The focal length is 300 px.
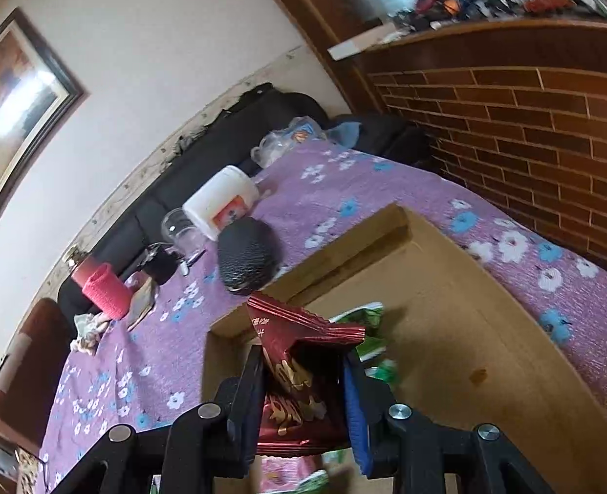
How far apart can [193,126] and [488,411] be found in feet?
5.64

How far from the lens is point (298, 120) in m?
1.19

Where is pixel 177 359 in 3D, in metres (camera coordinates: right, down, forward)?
(-0.152, 0.132, 0.319)

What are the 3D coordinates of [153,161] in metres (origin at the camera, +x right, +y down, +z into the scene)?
(-0.836, -0.494, 1.492)

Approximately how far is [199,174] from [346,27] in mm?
990

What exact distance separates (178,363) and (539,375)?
0.35 meters

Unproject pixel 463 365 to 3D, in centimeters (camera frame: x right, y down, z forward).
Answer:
(9.6, 6.8, 15.0)

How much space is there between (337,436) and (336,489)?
83mm

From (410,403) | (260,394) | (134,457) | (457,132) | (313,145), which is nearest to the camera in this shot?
(134,457)

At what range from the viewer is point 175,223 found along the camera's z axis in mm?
528

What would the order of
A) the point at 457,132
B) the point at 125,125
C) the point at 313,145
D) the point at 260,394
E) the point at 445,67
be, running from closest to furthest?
the point at 260,394, the point at 313,145, the point at 445,67, the point at 457,132, the point at 125,125

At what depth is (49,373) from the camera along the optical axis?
110.4 centimetres

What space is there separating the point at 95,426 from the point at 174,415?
223mm

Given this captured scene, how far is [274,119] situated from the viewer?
55.13 inches

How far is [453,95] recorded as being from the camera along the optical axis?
28.56 inches

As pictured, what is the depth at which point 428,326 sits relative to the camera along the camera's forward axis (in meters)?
0.18

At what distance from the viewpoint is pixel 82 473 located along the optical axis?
41mm

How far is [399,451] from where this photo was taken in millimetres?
61

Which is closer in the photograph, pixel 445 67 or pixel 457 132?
pixel 445 67

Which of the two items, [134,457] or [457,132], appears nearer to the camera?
[134,457]

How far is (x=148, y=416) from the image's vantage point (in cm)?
25.3

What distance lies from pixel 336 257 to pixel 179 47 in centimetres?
168.1

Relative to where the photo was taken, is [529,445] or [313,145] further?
[313,145]
